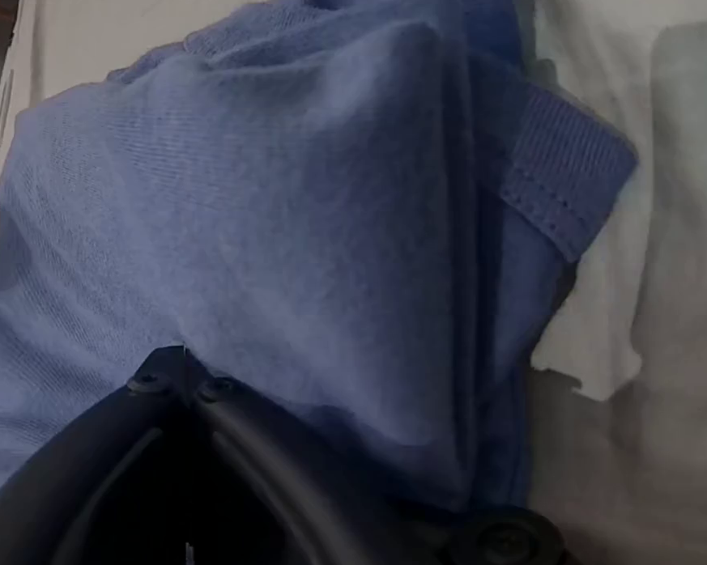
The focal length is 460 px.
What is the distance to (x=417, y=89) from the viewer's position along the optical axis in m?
0.071

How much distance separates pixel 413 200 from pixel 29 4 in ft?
2.722

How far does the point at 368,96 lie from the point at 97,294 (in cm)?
10.0

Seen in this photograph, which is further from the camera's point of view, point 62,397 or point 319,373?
point 62,397

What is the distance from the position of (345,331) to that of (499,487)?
0.046 m

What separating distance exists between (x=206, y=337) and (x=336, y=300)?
36 mm

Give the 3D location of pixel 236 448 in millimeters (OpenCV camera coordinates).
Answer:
(-19, 30, 79)

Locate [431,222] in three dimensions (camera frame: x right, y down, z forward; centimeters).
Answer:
(1.3, -0.9, 7.6)

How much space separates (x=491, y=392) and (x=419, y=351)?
0.019 metres

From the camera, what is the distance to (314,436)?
0.267 feet

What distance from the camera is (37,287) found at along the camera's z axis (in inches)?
5.25

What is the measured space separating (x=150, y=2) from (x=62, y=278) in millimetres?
130

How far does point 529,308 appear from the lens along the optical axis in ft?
0.262

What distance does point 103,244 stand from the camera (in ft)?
0.380

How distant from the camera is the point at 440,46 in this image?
0.072m

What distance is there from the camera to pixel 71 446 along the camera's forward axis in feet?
0.216

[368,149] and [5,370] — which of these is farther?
[5,370]

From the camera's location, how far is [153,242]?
10.0 centimetres

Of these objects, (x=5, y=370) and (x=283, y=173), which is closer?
(x=283, y=173)

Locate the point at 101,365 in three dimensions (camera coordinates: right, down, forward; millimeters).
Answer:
(-74, 29, 127)

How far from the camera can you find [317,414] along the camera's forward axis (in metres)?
0.089
